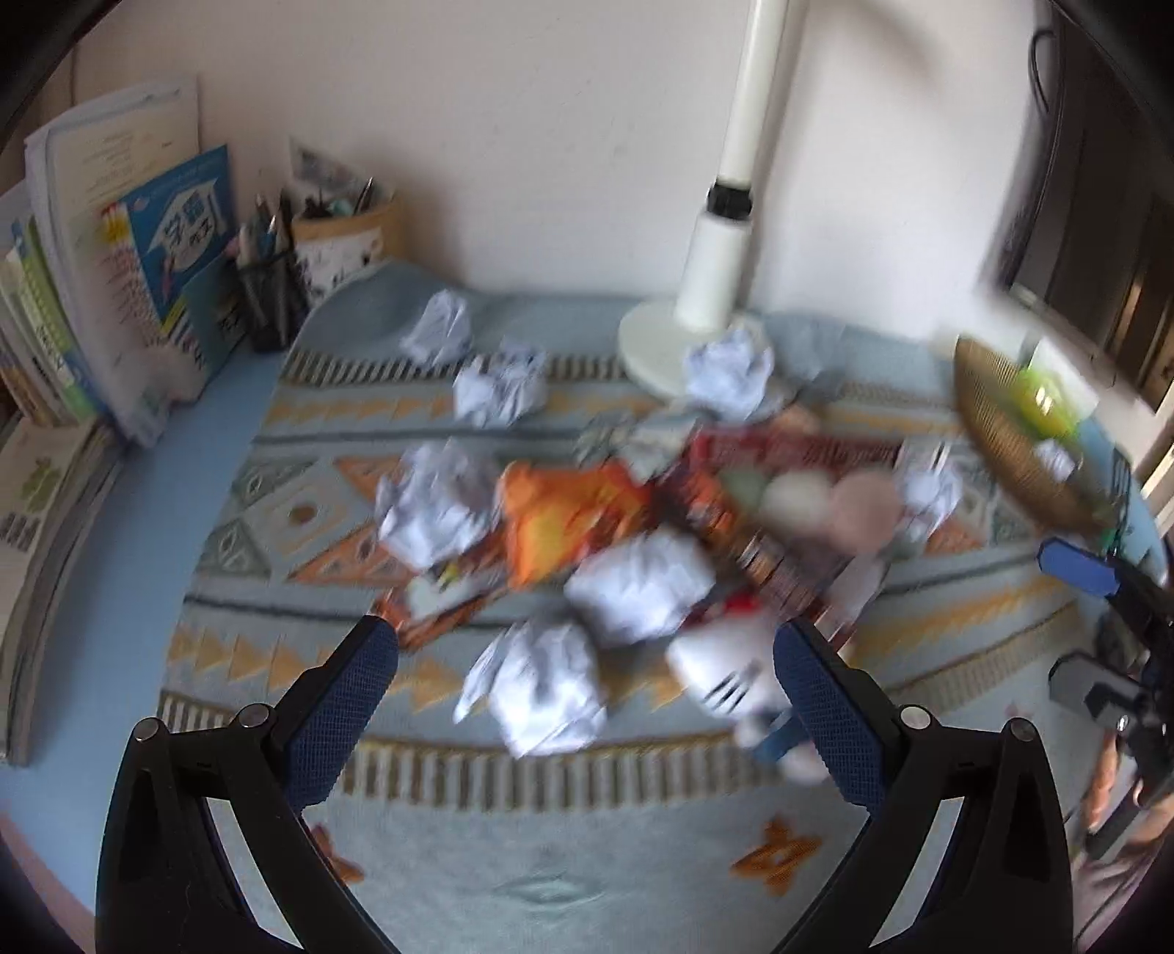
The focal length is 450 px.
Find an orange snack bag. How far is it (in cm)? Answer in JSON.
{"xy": [560, 514], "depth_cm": 20.0}
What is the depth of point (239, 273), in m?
0.283
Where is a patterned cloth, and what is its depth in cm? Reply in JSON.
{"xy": [617, 846], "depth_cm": 14.7}
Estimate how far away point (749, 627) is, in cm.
17.6
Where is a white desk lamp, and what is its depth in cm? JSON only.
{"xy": [658, 332], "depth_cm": 36.7}
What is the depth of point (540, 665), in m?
0.153
